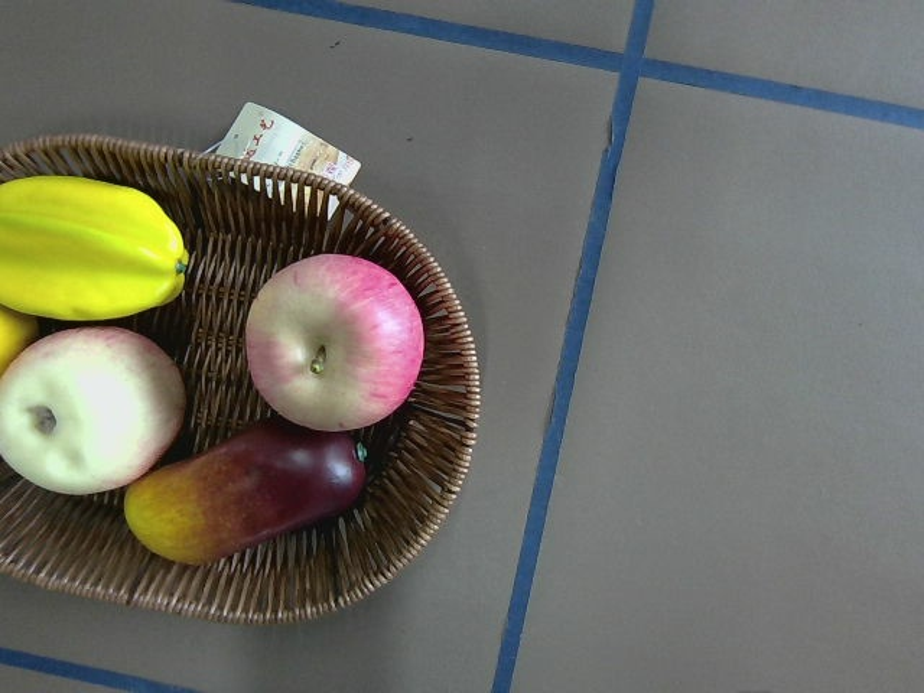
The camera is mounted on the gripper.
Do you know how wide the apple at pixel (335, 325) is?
Around 77 millimeters, I'd say.
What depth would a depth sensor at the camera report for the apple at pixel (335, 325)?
It's roughly 283 millimeters from the lens.
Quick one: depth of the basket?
Close to 345 millimeters.
